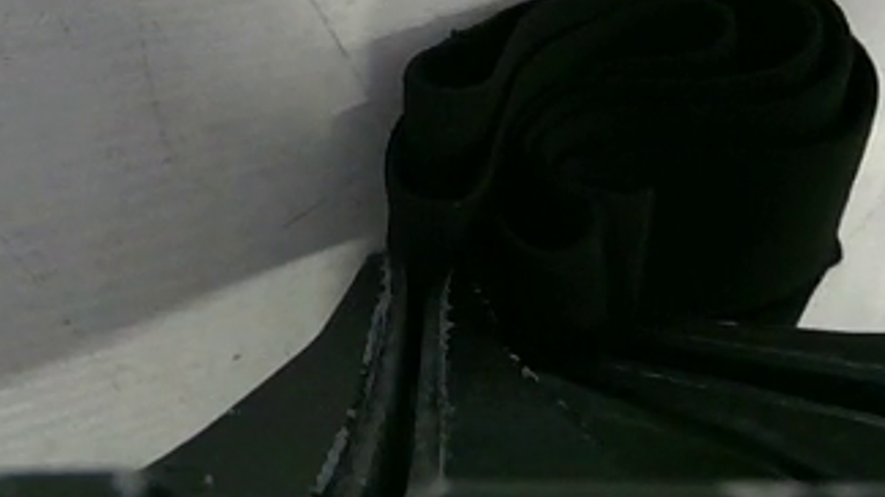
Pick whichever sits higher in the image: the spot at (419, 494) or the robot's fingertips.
the robot's fingertips
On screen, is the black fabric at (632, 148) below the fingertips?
no
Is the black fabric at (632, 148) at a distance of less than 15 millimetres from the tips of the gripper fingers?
no
